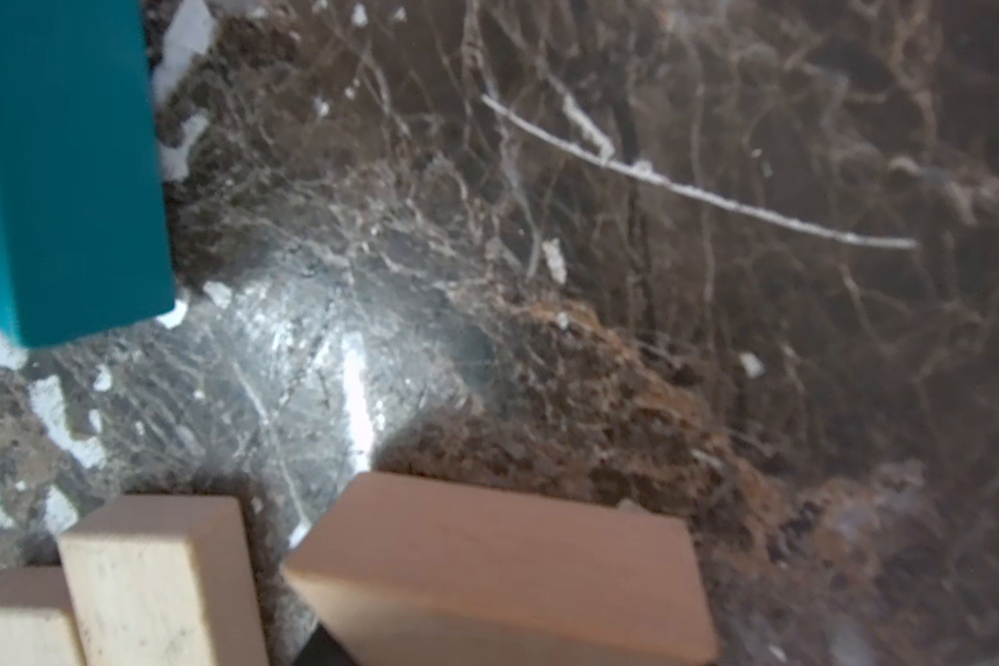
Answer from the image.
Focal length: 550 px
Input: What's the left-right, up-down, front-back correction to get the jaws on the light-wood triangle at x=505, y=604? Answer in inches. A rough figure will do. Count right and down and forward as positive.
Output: 0, -1, -1
